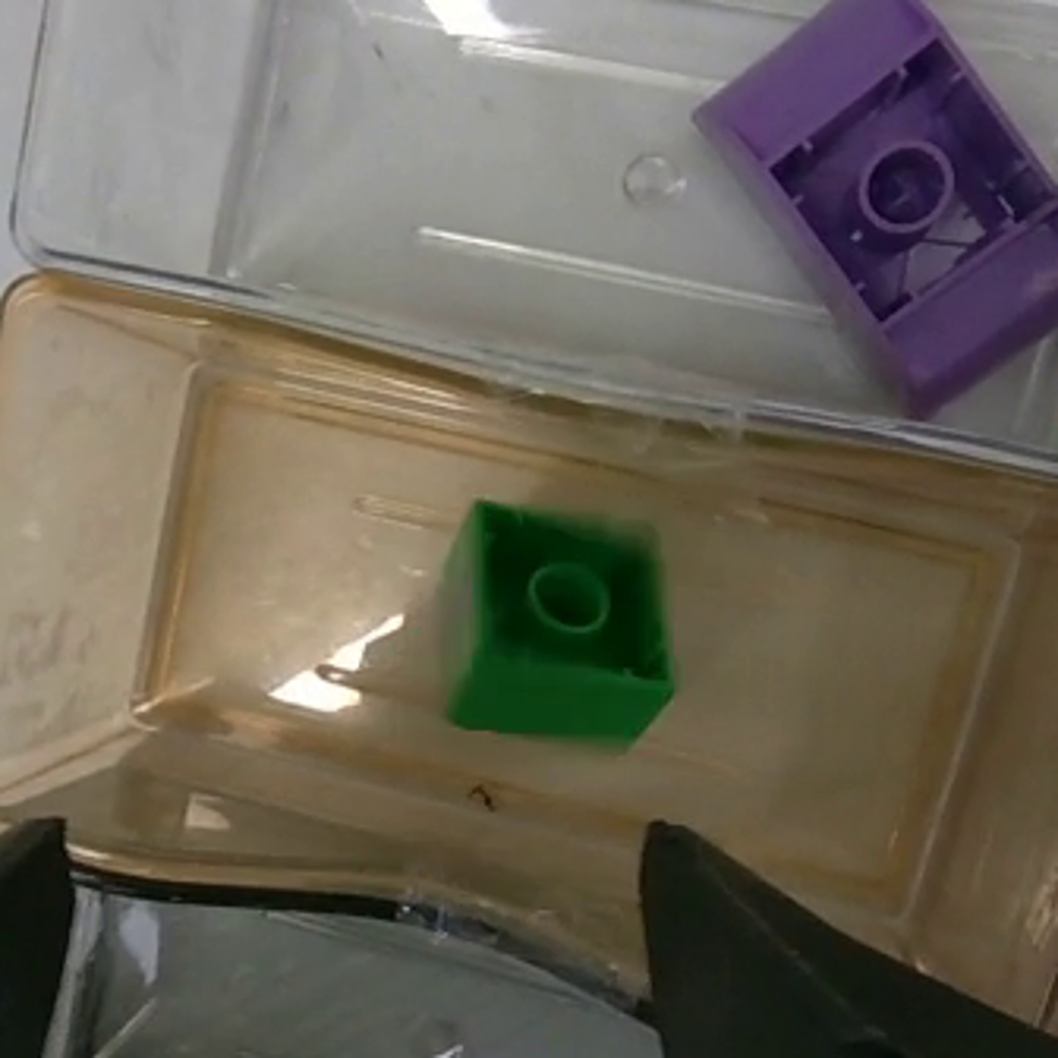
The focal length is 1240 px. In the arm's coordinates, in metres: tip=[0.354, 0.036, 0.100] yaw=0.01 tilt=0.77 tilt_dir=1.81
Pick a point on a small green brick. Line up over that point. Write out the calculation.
Small green brick: pixel (555, 650)
Where the gripper would land: (473, 744)
Offset right in the picture: about 0.018 m
Offset up in the picture: about 0.021 m
Picture right, in the arm's axes = (cos(yaw), sin(yaw)) = (cos(0.01), sin(0.01)) = (1.000, 0.010)
Picture up, in the arm's axes = (-sin(yaw), cos(yaw)) = (-0.010, 1.000)
Move = offset right * picture right + offset up * picture up = 0.018 * (1.000, 0.010) + 0.021 * (-0.010, 1.000) = (0.018, 0.021) m
New position = tip + move = (0.354, 0.036) + (0.018, 0.021) = (0.372, 0.057) m
Length of the move = sqrt(0.018^2 + 0.021^2) = 0.028 m
Lined up to begin with (within 0.02 m)? 0.028 >= 0.02, so no
